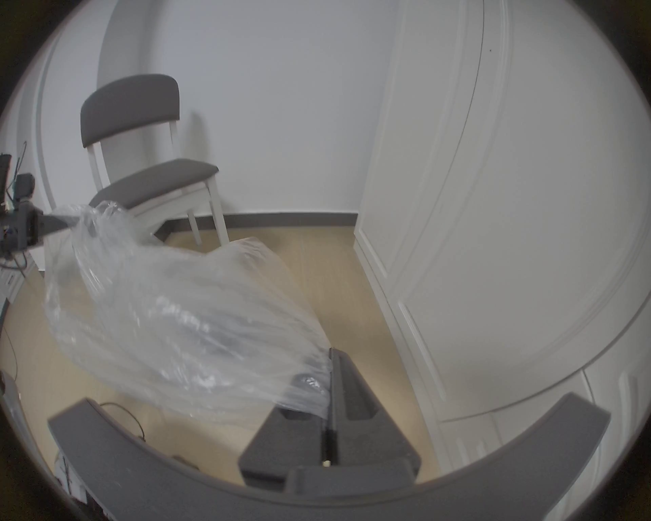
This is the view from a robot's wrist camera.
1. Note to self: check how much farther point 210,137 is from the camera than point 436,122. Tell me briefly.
About 30.5 cm further away.
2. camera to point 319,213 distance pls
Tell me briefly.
I'd say 97.3 cm.
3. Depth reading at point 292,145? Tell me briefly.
Around 70.2 cm.
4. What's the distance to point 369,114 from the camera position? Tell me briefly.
That's 64.6 cm.
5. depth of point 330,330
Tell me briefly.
It's 55.7 cm away.
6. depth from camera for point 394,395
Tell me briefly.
Approximately 41.0 cm.
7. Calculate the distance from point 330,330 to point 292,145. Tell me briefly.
About 79.1 cm, straight-line.
